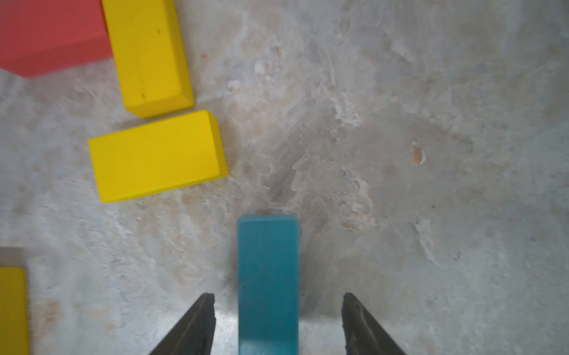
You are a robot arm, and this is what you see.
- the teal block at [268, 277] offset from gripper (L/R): left 0.4cm
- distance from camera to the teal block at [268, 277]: 9.4cm
